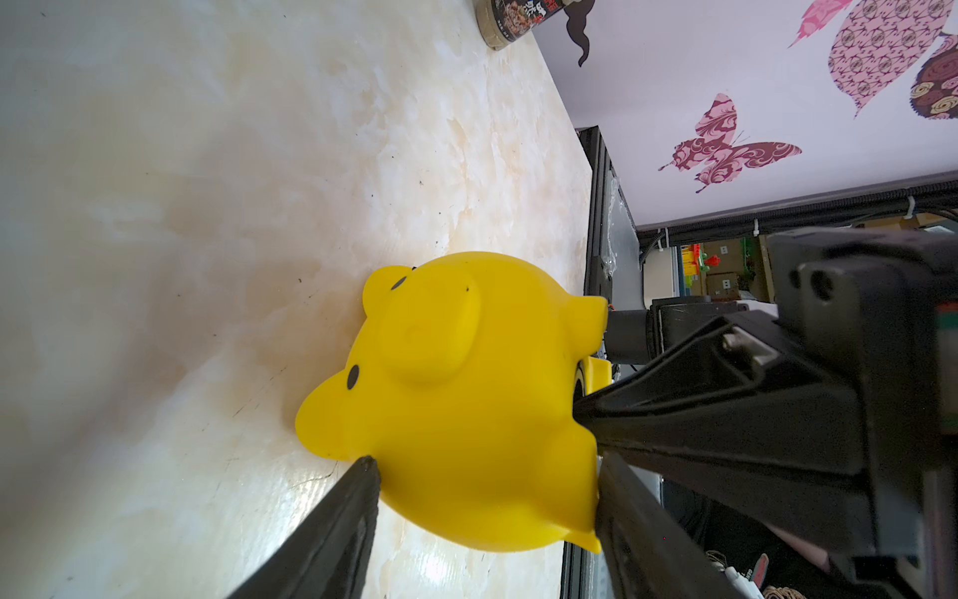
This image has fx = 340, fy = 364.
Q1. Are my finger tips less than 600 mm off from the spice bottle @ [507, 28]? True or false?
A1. True

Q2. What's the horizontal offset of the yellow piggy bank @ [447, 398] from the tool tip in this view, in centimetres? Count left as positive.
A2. 1.0

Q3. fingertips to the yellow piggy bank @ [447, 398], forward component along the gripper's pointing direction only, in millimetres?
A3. 14

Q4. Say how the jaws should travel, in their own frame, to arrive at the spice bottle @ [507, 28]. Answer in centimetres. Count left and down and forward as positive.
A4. [-2.1, -14.1, 27.3]

